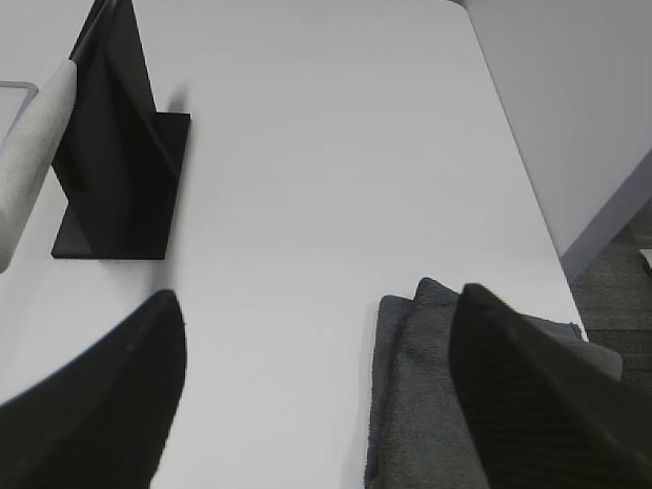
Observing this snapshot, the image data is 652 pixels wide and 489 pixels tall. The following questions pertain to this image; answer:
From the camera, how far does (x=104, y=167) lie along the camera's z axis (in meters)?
0.334

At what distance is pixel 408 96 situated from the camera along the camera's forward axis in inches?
20.35

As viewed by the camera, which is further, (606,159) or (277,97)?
(277,97)

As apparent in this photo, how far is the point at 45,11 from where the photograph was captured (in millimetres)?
544

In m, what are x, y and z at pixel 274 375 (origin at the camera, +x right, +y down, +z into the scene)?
(-0.033, 0.085, 0.339)

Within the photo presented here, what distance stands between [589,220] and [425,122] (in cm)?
17.9

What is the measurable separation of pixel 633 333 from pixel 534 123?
97.3cm

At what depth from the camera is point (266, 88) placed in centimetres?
50.6

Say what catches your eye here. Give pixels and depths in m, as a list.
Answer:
- folded grey cloth (440, 400): 0.328 m
- handle (24, 168): 0.234 m

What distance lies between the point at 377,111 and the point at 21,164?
0.337 metres

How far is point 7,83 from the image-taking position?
467 millimetres

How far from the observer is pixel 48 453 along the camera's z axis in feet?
0.211

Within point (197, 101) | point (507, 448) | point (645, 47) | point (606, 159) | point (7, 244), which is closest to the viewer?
point (507, 448)

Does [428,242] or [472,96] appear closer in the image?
[428,242]

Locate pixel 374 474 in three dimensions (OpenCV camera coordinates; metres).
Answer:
(0.028, 0.133, 0.306)

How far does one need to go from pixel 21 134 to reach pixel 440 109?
379 mm

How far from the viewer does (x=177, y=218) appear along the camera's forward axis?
40.5 cm

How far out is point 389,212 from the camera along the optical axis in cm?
42.6
